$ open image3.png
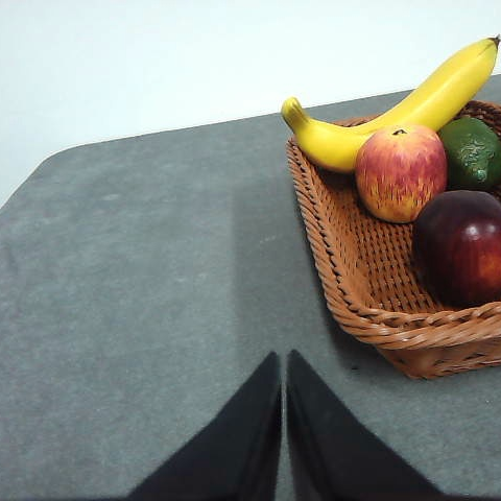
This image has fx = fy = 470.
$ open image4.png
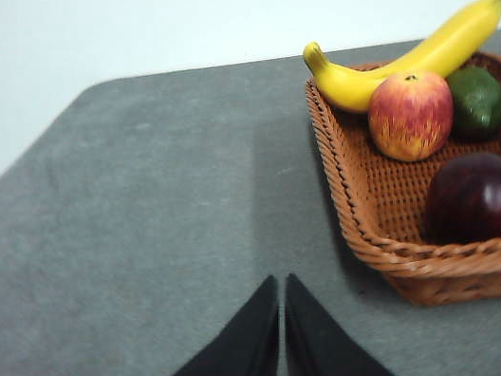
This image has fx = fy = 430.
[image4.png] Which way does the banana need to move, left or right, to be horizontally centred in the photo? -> left
